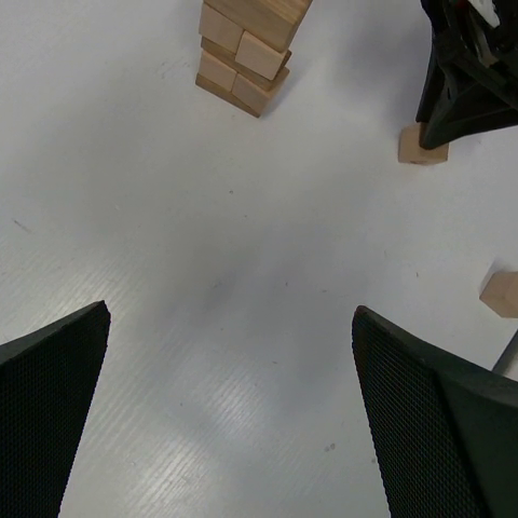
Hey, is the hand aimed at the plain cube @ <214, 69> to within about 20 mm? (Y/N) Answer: N
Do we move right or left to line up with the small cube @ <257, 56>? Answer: Right, I think.
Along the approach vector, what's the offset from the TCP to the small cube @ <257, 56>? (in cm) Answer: 20.0 cm from the fingertips.
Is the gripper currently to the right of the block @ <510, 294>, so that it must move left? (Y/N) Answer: N
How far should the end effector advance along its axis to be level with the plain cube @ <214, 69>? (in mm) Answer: 231 mm ahead.
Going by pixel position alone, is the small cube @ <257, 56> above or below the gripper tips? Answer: In the photo, the small cube @ <257, 56> is above the gripper tips.
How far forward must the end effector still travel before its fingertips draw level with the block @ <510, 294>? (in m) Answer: Approximately 0.129 m.
